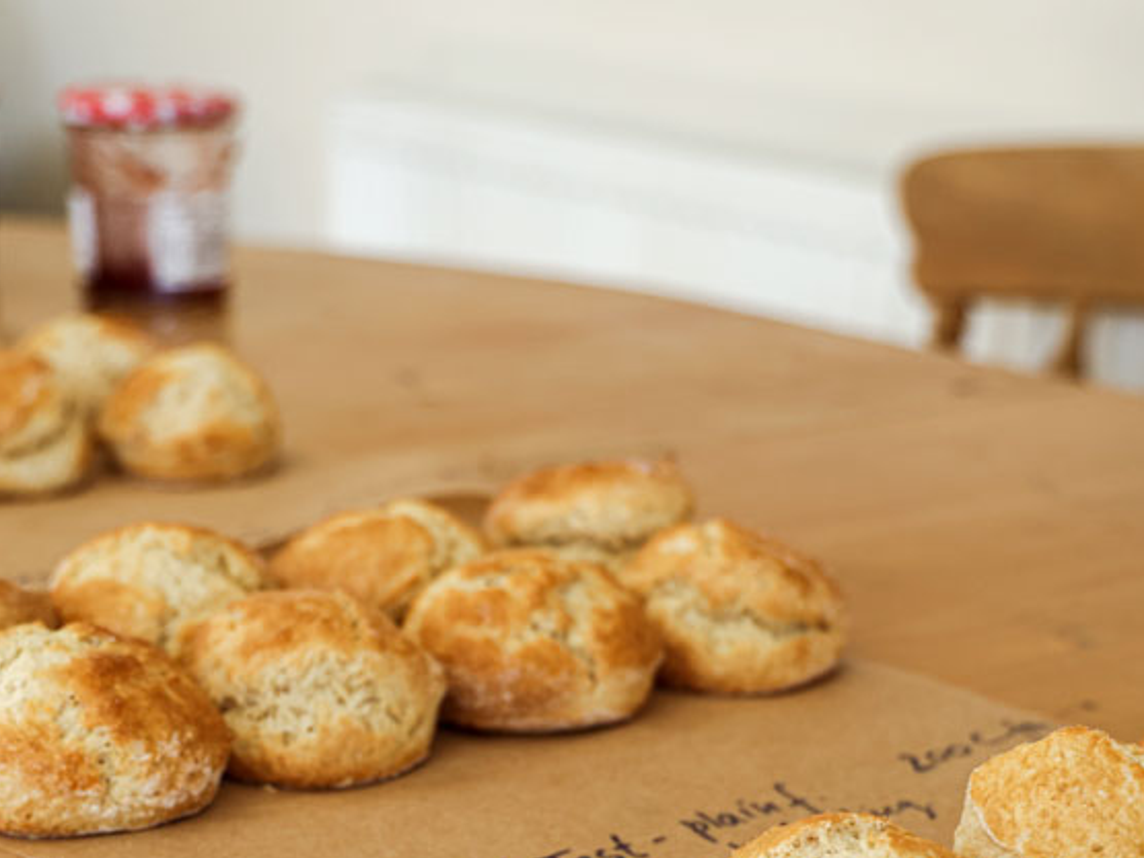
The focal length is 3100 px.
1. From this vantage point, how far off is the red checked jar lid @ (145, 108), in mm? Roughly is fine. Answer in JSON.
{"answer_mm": 1221}
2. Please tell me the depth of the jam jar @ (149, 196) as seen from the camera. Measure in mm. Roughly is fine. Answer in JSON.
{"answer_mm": 1277}
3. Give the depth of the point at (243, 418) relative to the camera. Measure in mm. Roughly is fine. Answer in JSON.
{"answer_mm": 1061}
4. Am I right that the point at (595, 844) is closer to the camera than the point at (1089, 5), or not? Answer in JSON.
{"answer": true}
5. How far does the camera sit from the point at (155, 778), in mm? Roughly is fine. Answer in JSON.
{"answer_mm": 833}
